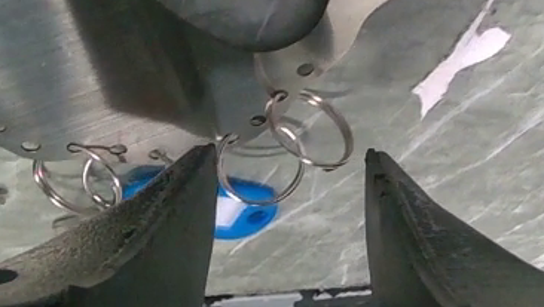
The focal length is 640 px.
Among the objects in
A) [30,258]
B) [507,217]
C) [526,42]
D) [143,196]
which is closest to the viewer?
[30,258]

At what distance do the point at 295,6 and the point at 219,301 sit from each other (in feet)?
0.463

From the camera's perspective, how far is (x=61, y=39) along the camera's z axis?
0.130 m

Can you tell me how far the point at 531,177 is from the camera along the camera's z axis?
0.697 feet

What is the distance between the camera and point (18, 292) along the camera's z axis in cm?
7.3

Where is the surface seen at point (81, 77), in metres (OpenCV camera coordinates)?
(-0.041, -0.017, 0.140)

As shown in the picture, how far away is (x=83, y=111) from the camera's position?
0.150m

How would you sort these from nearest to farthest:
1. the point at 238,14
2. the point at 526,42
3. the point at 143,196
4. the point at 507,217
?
the point at 143,196, the point at 238,14, the point at 526,42, the point at 507,217

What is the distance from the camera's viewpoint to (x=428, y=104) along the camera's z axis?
171 mm

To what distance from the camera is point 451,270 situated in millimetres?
80

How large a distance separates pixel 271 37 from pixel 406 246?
6.7 cm

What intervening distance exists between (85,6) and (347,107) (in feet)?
0.233

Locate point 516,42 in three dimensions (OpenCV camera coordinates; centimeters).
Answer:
(6.2, -2.8, 15.6)

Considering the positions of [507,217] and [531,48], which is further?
[507,217]

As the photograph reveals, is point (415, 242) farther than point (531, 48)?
No

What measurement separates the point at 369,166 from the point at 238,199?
63 mm

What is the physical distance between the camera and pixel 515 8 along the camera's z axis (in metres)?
0.146

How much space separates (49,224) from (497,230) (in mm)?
156

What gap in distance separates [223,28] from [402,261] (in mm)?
70

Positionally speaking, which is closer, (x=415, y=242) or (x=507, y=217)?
(x=415, y=242)

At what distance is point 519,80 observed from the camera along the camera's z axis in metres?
0.169

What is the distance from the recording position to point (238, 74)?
0.148 meters

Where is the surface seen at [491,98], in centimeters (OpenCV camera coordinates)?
(6.1, -1.5, 17.3)
